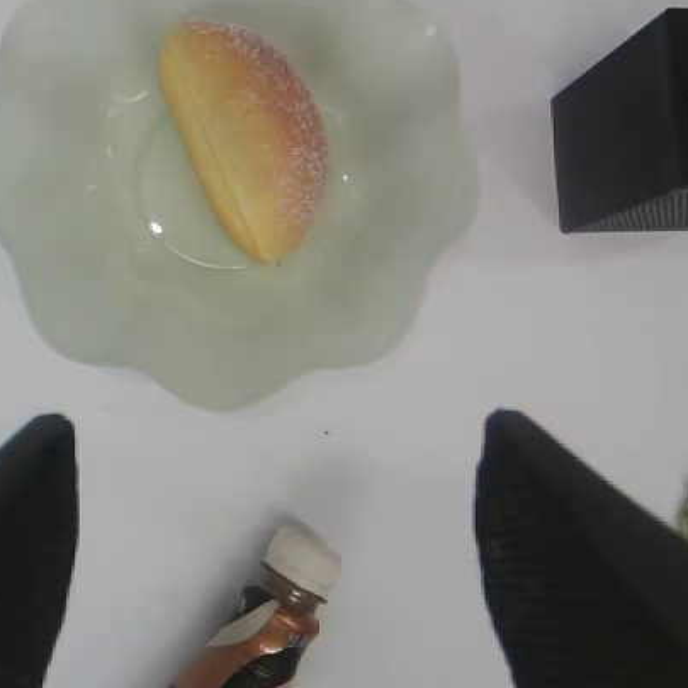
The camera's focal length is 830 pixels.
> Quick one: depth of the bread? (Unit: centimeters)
Approx. 36 cm
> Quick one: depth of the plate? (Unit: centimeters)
Approx. 36 cm
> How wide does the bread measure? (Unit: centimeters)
Approx. 6 cm
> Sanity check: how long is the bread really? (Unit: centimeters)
Approx. 11 cm
